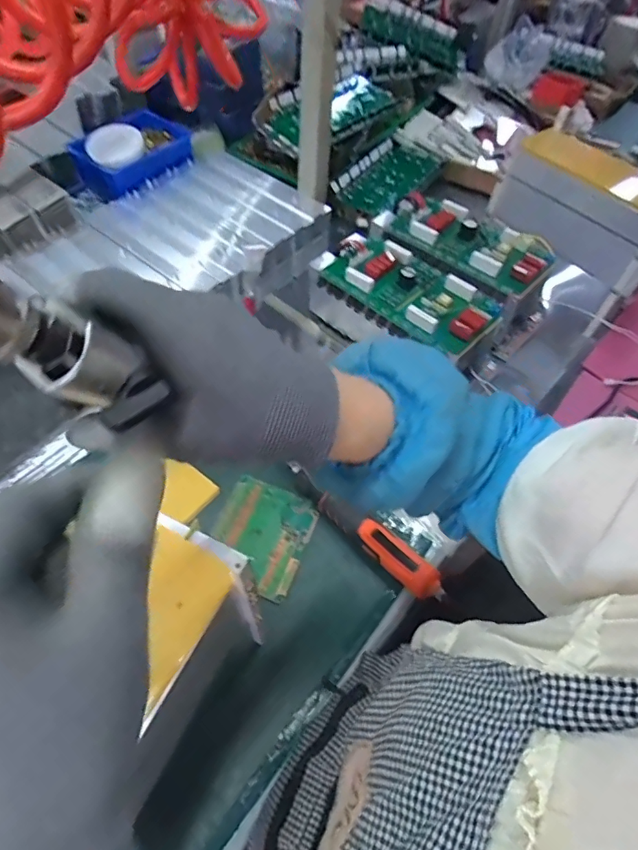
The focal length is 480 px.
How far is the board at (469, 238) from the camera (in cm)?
80.1
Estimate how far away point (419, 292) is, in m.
0.72
